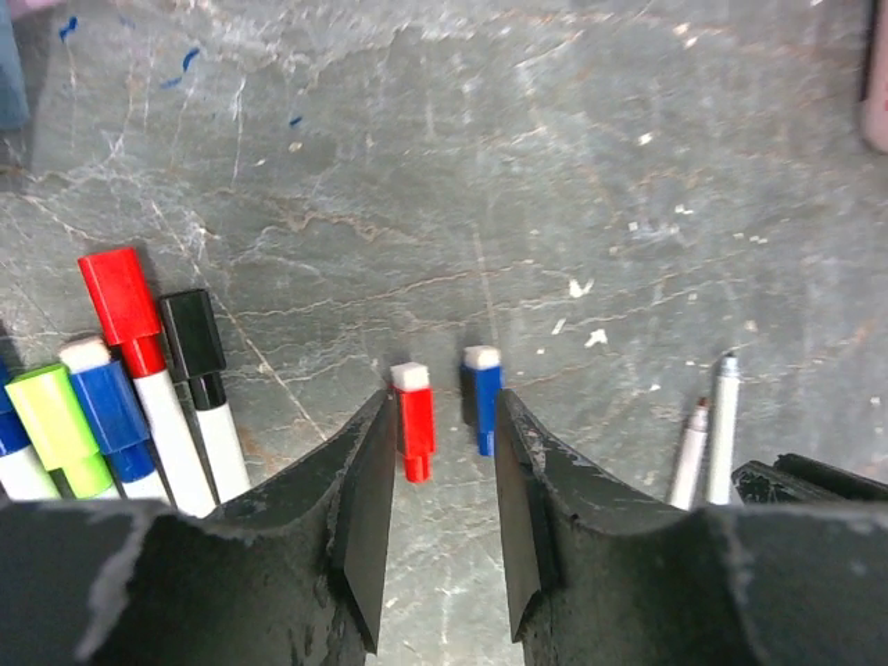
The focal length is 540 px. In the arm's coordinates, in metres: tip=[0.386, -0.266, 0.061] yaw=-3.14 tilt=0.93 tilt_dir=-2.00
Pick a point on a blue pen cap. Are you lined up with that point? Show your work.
Blue pen cap: pixel (14, 437)
Spot straight below the gripper: (381, 380)
Error right in the image ≈ -0.100 m
Error up in the image ≈ -0.006 m
Image right, in the arm's axes = (cos(yaw), sin(yaw)) = (cos(-3.14), sin(-3.14)) = (-1.000, -0.002)
Image up, in the arm's axes = (-sin(yaw), cos(yaw)) = (0.002, -1.000)
Move = error right * image right + error up * image up = -0.100 * (-1.000, -0.002) + (-0.006) * (0.002, -1.000) = (0.100, 0.006) m
Goal = tip + move = (0.386, -0.266) + (0.100, 0.006) = (0.486, -0.260) m
Distance to move = sqrt(0.100^2 + 0.006^2) = 0.100 m
Lined up (within 0.02 m)? 0.100 >= 0.02, so no
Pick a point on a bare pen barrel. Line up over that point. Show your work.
Bare pen barrel: pixel (695, 433)
Spot straight below the gripper: (381, 380)
Error right in the image ≈ 0.168 m
Error up in the image ≈ -0.040 m
Image right, in the arm's axes = (cos(yaw), sin(yaw)) = (cos(-3.14), sin(-3.14)) = (-1.000, -0.002)
Image up, in the arm's axes = (-sin(yaw), cos(yaw)) = (0.002, -1.000)
Move = error right * image right + error up * image up = 0.168 * (-1.000, -0.002) + (-0.040) * (0.002, -1.000) = (-0.168, 0.040) m
Goal = tip + move = (0.386, -0.266) + (-0.168, 0.040) = (0.218, -0.226) m
Distance to move = sqrt((-0.168)^2 + 0.040^2) = 0.173 m
Already lined up (within 0.02 m)? 0.173 >= 0.02, so no
